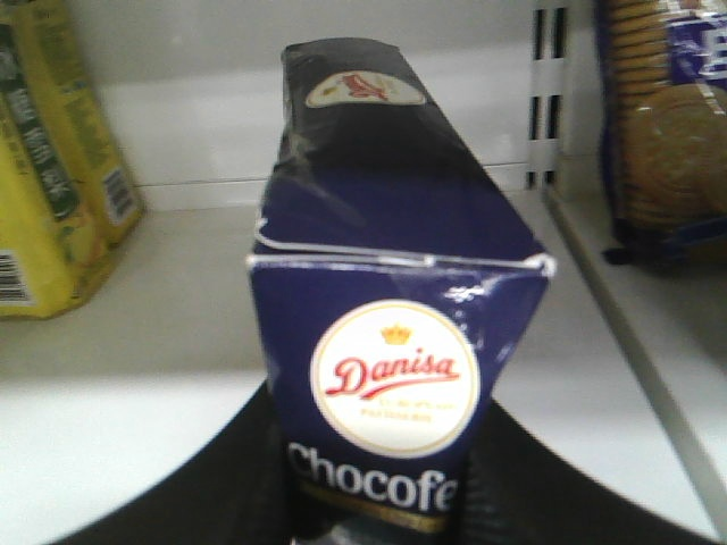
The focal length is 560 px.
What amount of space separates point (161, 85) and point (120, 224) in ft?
0.303

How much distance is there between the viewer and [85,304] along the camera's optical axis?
12.13 inches

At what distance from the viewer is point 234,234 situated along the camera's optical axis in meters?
0.363

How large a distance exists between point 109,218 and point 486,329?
0.312 metres

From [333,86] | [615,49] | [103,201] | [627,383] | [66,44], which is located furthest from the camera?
[103,201]

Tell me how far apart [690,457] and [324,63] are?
174 millimetres

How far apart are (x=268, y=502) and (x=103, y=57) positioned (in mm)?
347

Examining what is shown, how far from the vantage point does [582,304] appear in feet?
0.872

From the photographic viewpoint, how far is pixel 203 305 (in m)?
0.297

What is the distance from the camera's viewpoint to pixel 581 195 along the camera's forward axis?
1.158ft

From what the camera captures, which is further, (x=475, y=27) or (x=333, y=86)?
(x=475, y=27)

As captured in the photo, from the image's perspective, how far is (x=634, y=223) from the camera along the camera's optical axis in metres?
0.278

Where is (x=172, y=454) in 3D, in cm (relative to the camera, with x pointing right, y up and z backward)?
(-7.2, -7.5, -21.2)

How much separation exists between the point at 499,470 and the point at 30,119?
275 millimetres

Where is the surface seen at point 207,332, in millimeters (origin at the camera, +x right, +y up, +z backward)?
(-77, -37, -277)

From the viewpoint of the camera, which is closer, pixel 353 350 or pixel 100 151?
pixel 353 350

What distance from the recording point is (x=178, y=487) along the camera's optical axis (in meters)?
0.070

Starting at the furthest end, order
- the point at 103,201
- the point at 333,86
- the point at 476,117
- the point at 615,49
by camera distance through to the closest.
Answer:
1. the point at 476,117
2. the point at 103,201
3. the point at 615,49
4. the point at 333,86

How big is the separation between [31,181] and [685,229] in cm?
30.9

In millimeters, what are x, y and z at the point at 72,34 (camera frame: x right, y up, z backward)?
(-157, 121, -303)

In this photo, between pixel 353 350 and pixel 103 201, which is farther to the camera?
pixel 103 201

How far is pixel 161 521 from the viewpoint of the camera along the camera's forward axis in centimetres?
6.2

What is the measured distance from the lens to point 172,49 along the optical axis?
1.135 ft
